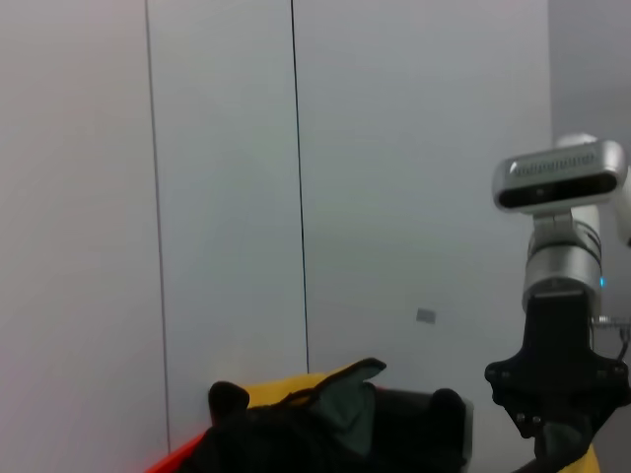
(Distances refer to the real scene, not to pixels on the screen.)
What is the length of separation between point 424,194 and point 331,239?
164 millimetres

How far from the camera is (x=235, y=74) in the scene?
2.534 feet

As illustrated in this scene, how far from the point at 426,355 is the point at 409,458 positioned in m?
0.397

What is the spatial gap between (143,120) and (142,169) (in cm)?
4.9

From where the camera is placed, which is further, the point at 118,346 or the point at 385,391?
the point at 385,391

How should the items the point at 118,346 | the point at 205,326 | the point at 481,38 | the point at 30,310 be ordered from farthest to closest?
1. the point at 481,38
2. the point at 205,326
3. the point at 118,346
4. the point at 30,310

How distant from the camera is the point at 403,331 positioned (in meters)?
0.966

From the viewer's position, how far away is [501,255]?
3.066 feet

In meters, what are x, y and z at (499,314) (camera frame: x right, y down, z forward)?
(0.296, 0.118, 0.939)

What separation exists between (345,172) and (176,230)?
0.405 meters

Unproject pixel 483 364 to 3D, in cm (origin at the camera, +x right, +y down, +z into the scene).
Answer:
(27.3, 19.6, 94.5)

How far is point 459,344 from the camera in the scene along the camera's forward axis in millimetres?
951

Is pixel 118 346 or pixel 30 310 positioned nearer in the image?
pixel 30 310

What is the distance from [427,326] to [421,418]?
26.5cm

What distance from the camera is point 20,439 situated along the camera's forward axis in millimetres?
427

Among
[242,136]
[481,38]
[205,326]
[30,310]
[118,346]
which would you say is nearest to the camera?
[30,310]

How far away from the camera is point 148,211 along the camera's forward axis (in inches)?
22.93

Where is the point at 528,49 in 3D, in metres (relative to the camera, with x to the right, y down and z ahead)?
(0.332, -0.287, 0.915)

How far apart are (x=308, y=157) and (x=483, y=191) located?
0.924ft

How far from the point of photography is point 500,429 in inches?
37.16

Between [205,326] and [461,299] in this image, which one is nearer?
[205,326]

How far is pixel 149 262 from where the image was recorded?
22.87 inches

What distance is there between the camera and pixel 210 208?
699 millimetres
